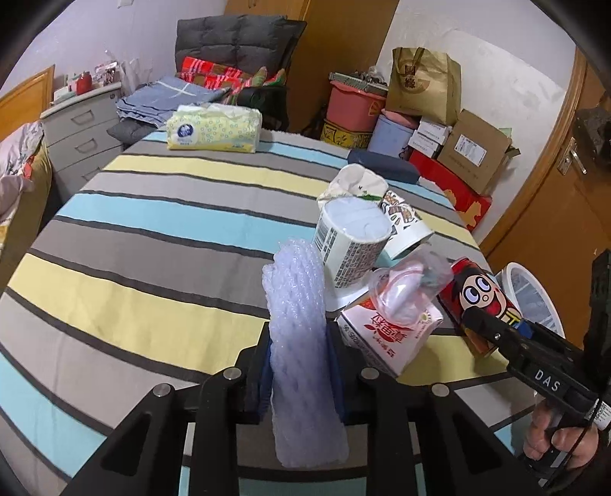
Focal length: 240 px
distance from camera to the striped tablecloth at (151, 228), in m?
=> Roughly 0.173 metres
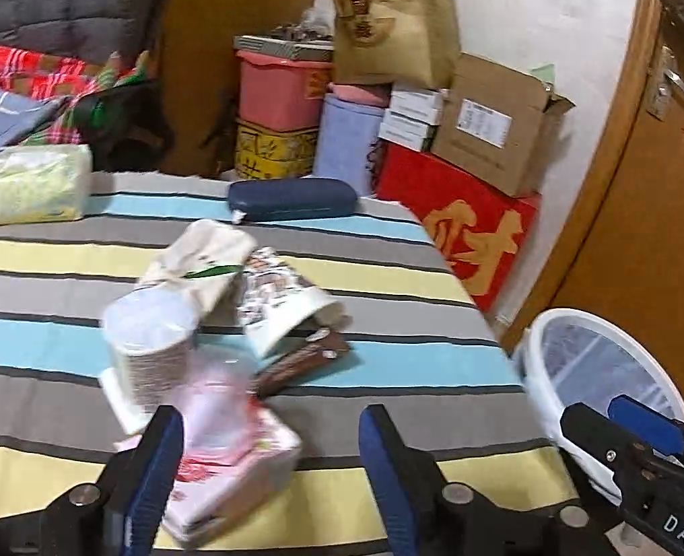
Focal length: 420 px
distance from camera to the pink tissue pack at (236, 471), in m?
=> Roughly 0.155 metres
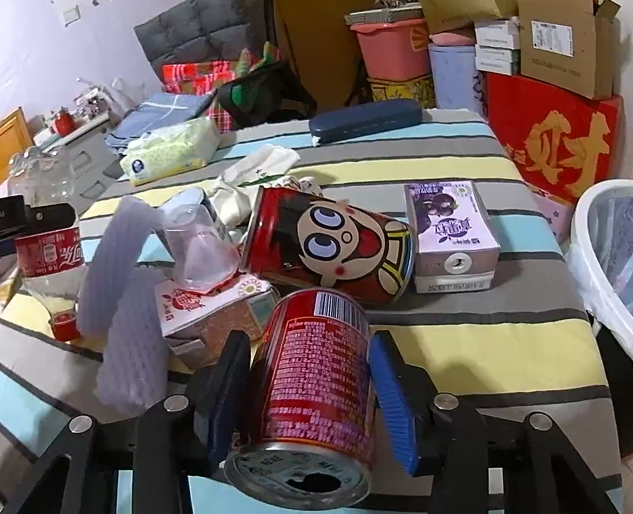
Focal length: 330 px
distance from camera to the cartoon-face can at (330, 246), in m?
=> Roughly 0.153 metres
